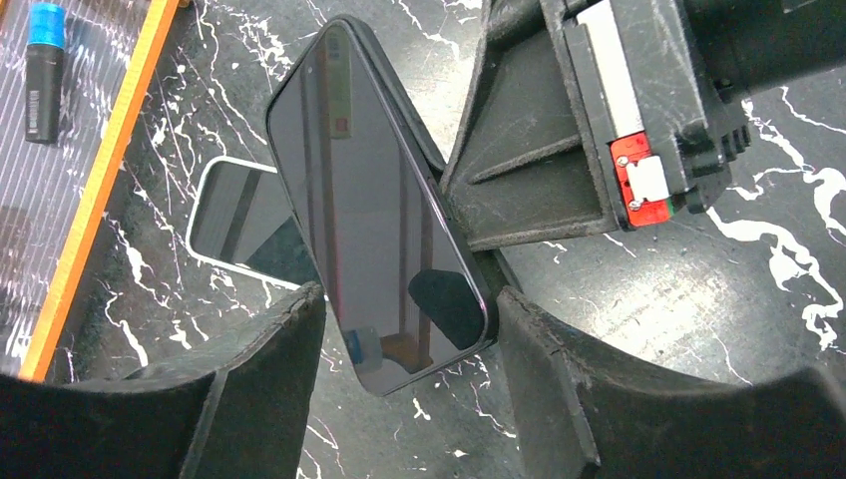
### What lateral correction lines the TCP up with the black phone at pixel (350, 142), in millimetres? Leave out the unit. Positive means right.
-23

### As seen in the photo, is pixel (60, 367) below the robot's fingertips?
yes

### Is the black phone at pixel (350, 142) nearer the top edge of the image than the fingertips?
yes

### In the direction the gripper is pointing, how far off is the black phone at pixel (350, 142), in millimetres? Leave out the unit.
59

